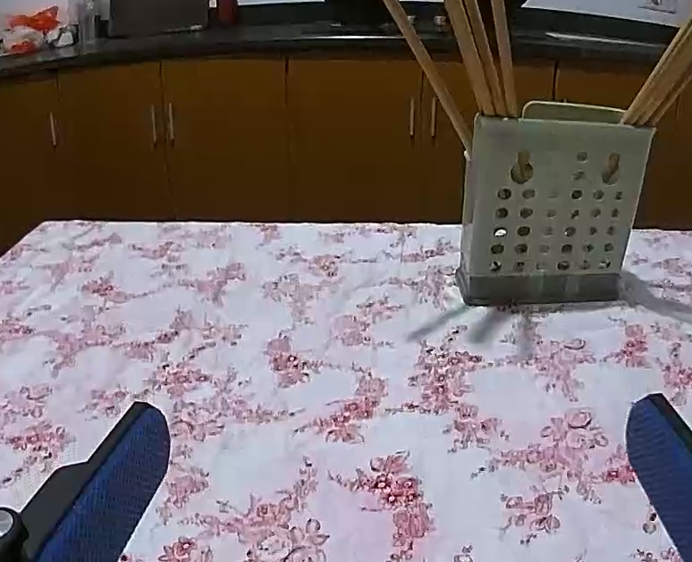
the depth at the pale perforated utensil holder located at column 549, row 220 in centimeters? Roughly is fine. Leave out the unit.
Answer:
38
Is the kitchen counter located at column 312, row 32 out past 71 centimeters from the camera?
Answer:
Yes
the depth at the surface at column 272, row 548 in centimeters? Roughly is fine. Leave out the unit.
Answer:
22
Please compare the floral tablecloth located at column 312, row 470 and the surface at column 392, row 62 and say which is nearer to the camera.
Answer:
floral tablecloth located at column 312, row 470
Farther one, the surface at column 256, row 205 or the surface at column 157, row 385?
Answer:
surface at column 256, row 205
